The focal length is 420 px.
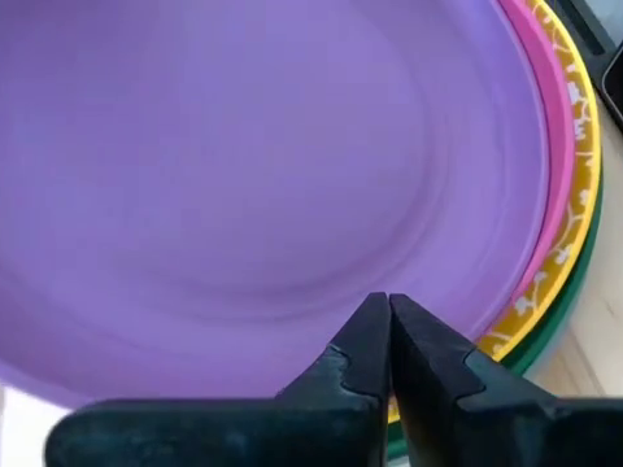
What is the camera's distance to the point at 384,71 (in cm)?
15.1

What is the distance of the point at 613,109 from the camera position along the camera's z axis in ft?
0.63

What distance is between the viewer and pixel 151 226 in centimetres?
13.5

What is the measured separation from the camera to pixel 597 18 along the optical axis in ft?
0.69

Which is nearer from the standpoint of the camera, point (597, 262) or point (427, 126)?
point (427, 126)

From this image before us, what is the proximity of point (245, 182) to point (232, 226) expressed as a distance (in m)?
0.02

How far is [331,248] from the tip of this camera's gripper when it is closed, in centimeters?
3.6

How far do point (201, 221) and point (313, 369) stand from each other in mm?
85

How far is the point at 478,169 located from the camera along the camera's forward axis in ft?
0.44

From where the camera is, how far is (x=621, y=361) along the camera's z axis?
170 mm

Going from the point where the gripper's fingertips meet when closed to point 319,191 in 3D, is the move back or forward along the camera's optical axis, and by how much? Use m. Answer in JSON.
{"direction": "forward", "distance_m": 0.034}

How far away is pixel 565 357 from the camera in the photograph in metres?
0.18

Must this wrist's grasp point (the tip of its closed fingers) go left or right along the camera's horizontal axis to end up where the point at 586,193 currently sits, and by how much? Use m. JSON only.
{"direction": "right", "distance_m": 0.063}

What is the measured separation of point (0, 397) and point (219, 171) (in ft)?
0.72

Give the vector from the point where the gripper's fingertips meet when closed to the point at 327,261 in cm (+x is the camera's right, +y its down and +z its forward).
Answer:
(-1.5, -1.1, 2.8)

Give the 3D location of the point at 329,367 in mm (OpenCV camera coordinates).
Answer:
(3, 21, 66)

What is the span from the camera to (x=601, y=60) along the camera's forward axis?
19.6 cm

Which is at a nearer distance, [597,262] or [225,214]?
[225,214]

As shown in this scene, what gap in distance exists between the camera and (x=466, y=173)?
0.14 m

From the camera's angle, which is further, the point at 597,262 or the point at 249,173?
the point at 597,262

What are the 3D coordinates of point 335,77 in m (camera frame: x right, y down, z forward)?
(0.009, -0.056, 0.152)

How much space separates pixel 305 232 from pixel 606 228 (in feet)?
0.48

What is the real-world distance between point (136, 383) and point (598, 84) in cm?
23.3

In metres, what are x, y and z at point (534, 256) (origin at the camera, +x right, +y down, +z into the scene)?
(0.065, 0.007, 0.117)
